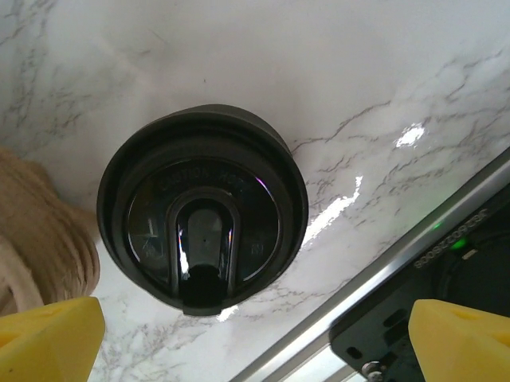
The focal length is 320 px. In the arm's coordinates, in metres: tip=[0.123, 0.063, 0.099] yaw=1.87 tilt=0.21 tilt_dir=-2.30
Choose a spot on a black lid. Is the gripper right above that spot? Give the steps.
Black lid: pixel (202, 202)
Spot straight below the gripper: (267, 253)
Error right in the image ≈ -0.024 m
Error up in the image ≈ 0.024 m
Image right, in the arm's axes = (cos(yaw), sin(yaw)) = (cos(1.87), sin(1.87)) = (-0.295, 0.956)
Image up, in the arm's axes = (-sin(yaw), cos(yaw)) = (-0.956, -0.295)
Move = error right × image right + error up × image up = -0.024 × (-0.295, 0.956) + 0.024 × (-0.956, -0.295) = (-0.016, -0.030) m
Goal = tip + move = (0.123, 0.063) + (-0.016, -0.030) = (0.107, 0.033) m
Length of the move = √((-0.016)² + (-0.030)²) = 0.034 m
Lined up (within 0.02 m)? 0.034 ≥ 0.02, so no
